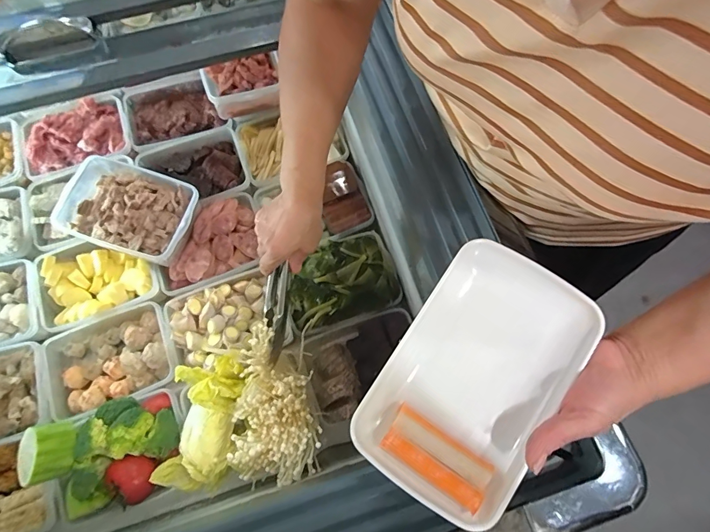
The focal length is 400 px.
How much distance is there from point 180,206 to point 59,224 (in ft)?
0.56

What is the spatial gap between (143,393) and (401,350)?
413 mm

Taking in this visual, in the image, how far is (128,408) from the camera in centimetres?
53.1

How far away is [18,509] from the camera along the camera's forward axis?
0.50 meters

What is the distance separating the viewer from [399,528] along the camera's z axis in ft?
1.13

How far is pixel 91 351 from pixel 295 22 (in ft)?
1.87

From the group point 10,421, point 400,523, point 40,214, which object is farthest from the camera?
point 40,214

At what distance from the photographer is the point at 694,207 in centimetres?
22.0

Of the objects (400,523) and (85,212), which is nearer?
(400,523)

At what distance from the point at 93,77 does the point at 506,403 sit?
58.3 cm

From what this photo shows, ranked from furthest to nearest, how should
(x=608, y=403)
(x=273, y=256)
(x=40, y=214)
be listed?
(x=40, y=214), (x=273, y=256), (x=608, y=403)

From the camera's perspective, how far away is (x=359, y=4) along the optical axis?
0.36 metres

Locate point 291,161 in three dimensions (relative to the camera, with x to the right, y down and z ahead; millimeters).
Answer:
(-70, -115, 442)

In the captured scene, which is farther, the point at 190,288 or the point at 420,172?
the point at 190,288

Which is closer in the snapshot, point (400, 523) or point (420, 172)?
point (400, 523)

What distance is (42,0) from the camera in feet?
2.53

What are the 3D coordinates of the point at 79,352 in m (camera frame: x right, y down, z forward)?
(-0.429, 0.135, 0.611)

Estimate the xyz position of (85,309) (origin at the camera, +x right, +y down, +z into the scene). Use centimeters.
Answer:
(-40.8, 6.6, 59.5)

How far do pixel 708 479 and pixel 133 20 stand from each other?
167.6 centimetres

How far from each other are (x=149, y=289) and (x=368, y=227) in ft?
1.16

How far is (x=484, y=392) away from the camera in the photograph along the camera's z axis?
1.138 feet

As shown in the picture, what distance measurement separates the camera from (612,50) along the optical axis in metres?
0.18

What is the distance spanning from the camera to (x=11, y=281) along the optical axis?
1.967 ft
